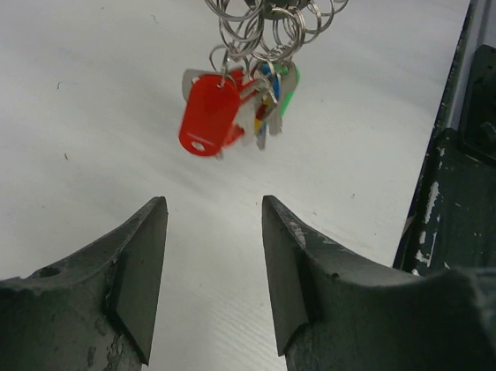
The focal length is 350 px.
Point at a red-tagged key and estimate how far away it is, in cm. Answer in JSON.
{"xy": [212, 107], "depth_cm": 15.3}
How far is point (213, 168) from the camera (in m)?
0.27
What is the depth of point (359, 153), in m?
0.30
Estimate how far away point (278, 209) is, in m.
0.12
